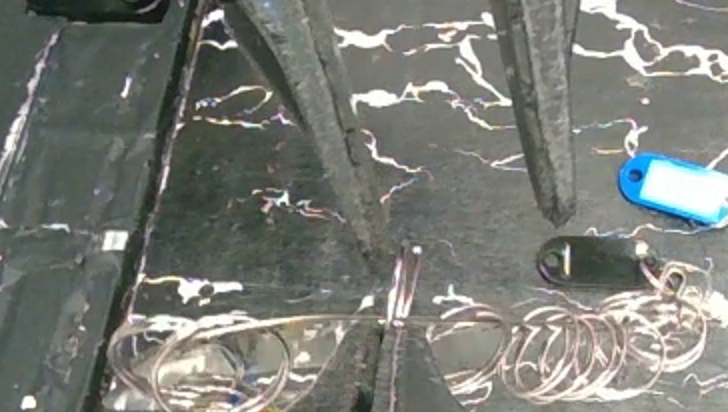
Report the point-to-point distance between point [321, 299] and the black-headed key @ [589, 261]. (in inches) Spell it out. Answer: four inches
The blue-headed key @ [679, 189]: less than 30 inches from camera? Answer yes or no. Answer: yes
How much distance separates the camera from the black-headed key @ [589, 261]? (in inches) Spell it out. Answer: fourteen inches
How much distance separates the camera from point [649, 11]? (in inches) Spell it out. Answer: sixteen inches
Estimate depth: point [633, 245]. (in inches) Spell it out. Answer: fourteen inches
